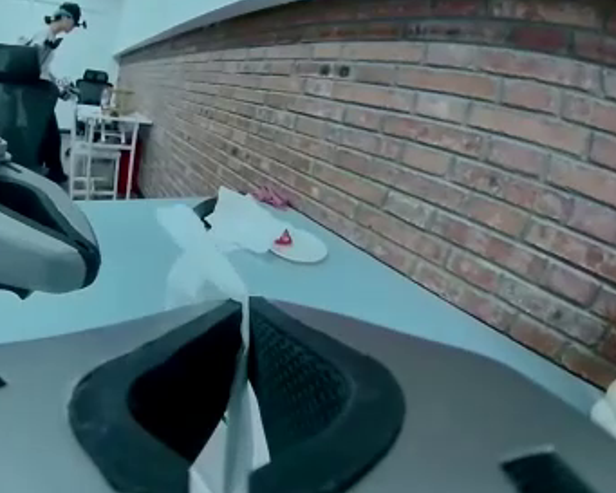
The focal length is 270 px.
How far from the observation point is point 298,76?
76.4cm

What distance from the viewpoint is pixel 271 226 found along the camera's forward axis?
2.057ft

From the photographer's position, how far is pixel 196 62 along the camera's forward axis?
1219 millimetres

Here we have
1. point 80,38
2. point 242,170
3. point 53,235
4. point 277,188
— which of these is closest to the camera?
point 53,235

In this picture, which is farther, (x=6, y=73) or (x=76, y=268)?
(x=6, y=73)

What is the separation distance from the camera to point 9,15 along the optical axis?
141.0 centimetres

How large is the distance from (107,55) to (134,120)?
2602mm

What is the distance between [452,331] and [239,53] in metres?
1.21

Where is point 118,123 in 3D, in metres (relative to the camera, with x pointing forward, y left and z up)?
(1.701, 1.534, 0.934)

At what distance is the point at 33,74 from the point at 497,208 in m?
1.63

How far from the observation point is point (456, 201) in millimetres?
563

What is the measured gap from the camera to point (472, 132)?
1.665 feet

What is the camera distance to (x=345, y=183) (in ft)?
2.41

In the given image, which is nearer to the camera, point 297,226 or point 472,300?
point 472,300

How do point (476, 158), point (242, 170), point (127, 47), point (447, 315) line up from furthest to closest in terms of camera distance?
point (127, 47) → point (242, 170) → point (447, 315) → point (476, 158)

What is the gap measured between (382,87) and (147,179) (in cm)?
207.9

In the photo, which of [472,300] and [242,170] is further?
[242,170]

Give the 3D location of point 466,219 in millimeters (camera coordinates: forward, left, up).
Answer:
(557, -333, 41)

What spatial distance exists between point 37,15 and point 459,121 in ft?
16.82

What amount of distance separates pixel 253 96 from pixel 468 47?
0.76 metres

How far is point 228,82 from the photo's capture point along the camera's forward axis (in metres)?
1.03

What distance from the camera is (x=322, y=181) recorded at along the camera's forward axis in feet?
2.58

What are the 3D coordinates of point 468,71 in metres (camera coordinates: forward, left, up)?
(0.473, -0.359, 0.336)
